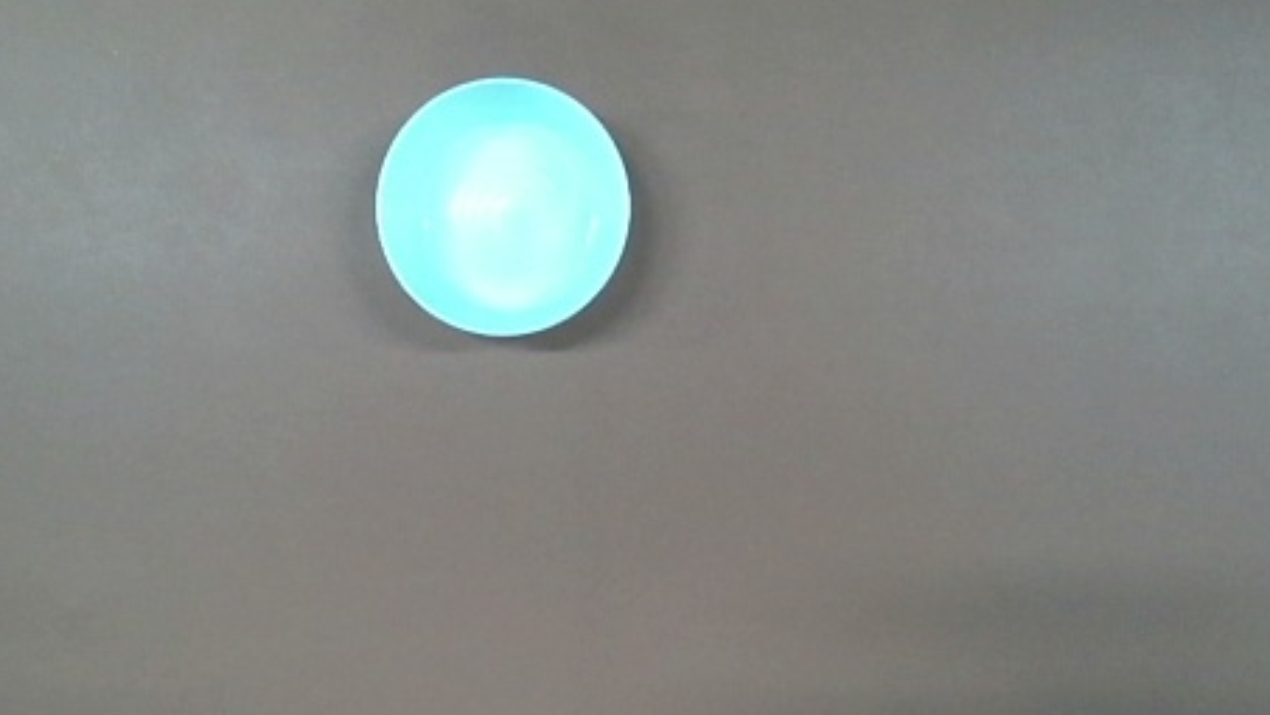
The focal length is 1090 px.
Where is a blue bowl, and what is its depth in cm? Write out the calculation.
Pixel: (503, 208)
Edges: (374, 208), (632, 208)
Size in the image = 632 − 374 = 258 px
True size ≈ 12.2 cm
Distance from the camera = focal length × true size / size in the image = 1090 × 12.2 / 258 = 51.5 cm
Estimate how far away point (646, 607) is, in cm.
56.9
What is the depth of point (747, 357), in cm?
55.2
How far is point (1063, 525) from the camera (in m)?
0.55
